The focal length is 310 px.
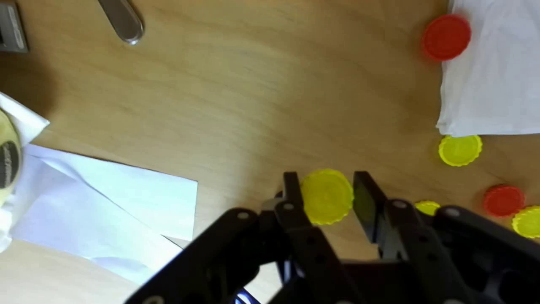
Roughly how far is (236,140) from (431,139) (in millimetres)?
170

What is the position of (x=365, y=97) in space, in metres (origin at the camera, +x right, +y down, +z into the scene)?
(0.077, -0.047, 0.256)

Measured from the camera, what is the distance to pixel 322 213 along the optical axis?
16.4 cm

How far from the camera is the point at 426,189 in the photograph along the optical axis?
0.283 m

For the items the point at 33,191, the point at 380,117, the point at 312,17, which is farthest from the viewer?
the point at 33,191

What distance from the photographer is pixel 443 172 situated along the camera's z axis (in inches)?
10.82

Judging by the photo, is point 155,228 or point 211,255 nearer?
point 211,255

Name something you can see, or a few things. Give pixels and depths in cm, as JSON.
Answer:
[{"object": "yellow disc", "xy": [328, 198], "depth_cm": 16.5}]

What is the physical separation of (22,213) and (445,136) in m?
0.395

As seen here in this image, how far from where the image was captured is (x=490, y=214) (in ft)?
0.937

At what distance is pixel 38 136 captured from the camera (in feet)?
0.984

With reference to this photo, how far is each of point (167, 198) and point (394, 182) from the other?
0.221 meters

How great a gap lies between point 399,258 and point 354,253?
0.234 meters

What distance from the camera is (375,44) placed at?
0.238m

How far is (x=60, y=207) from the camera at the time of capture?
30.8cm

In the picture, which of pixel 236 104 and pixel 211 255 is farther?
pixel 236 104

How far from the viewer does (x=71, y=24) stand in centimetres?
25.4

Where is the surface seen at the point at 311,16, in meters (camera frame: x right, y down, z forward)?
(0.030, -0.105, 0.235)
